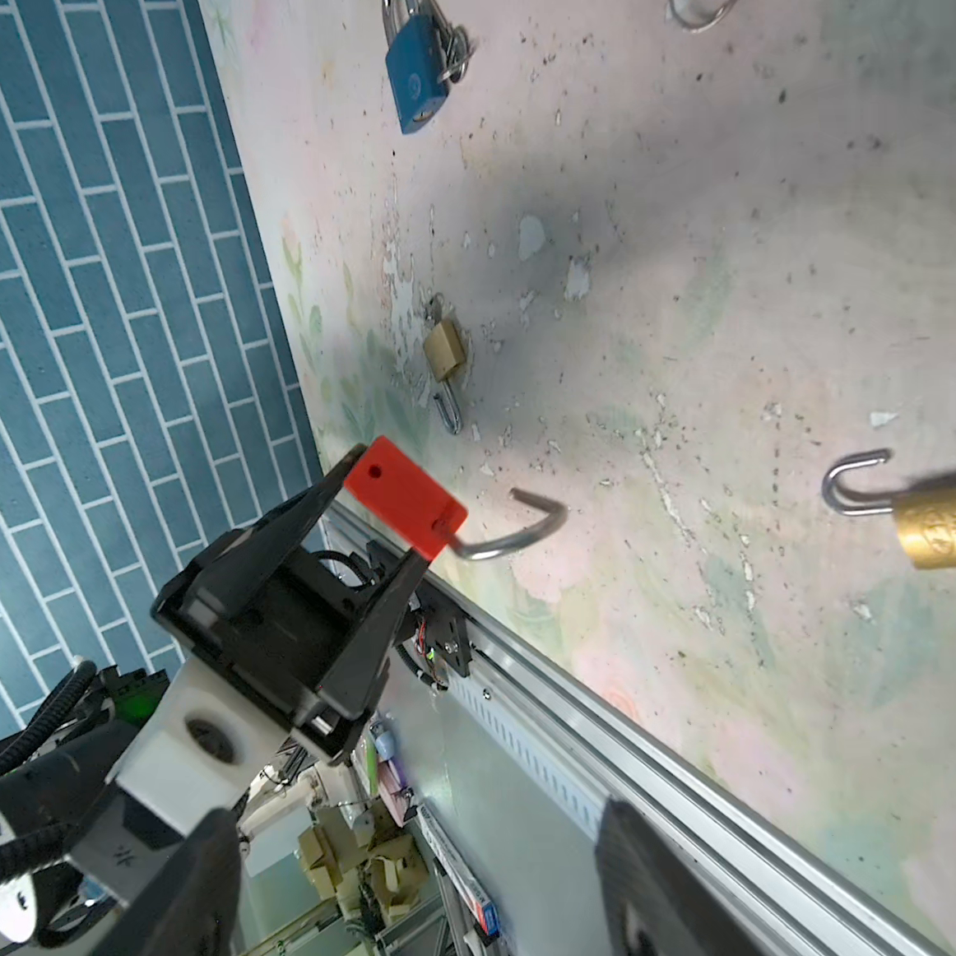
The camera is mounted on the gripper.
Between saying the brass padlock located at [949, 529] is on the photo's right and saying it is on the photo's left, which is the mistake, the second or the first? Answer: The second.
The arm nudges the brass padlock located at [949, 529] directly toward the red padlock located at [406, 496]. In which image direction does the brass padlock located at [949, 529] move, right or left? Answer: Left.
